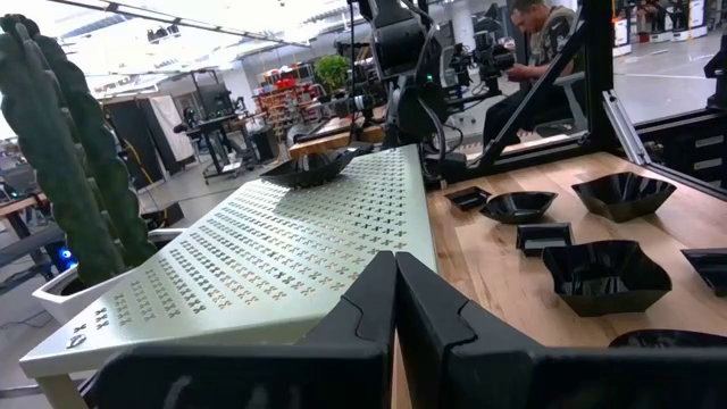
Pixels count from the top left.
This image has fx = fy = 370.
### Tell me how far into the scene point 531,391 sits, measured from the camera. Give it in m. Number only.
0.038

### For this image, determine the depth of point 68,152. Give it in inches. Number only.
12.7

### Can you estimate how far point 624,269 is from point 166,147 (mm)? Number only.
5403

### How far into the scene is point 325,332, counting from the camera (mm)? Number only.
61

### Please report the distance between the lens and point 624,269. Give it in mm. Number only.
426

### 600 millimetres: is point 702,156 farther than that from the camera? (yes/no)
Yes.

